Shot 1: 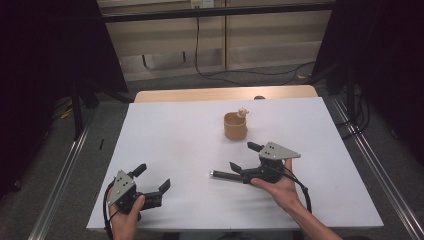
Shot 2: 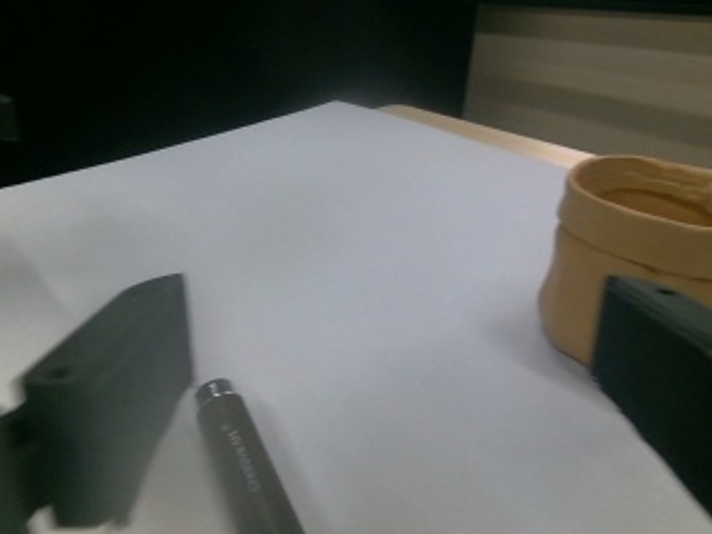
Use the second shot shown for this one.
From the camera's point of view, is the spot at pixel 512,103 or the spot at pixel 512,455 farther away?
Farther: the spot at pixel 512,103

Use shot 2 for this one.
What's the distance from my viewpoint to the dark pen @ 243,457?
About 6.4 in.

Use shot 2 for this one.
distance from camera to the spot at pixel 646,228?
6.7 in from the camera.

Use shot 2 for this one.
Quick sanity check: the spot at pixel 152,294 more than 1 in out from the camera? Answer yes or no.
yes

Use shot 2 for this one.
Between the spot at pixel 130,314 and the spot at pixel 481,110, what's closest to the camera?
The spot at pixel 130,314, I think.

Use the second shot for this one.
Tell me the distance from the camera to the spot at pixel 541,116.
Depth: 59.9 in.

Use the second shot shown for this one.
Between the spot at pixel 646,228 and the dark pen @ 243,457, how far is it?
Straight line: 6.3 in.

